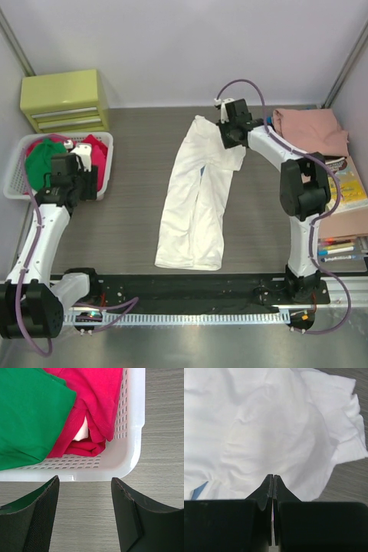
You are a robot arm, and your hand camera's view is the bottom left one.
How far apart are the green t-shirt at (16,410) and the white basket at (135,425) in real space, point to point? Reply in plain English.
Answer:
The segment joining the green t-shirt at (16,410) and the white basket at (135,425) has a length of 14.4 cm.
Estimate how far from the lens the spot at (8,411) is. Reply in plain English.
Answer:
The camera sees the spot at (8,411) at a depth of 18.8 cm.
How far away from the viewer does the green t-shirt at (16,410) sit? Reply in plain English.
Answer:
The estimated depth of the green t-shirt at (16,410) from the camera is 18.4 cm.
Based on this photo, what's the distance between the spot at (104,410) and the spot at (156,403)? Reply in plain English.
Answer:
Between the spot at (104,410) and the spot at (156,403), the distance is 11.8 cm.
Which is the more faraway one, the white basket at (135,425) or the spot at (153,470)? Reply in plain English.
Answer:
Depth comparison of the white basket at (135,425) and the spot at (153,470): the farther is the spot at (153,470).
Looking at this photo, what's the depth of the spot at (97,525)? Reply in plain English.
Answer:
The spot at (97,525) is at a depth of 29.5 cm.
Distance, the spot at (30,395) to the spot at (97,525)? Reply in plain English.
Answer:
Straight-line distance, the spot at (30,395) to the spot at (97,525): 25.2 cm.
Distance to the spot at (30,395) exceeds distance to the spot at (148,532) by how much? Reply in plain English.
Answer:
Along the depth axis, the spot at (30,395) lies beyond the spot at (148,532) by 10.9 cm.
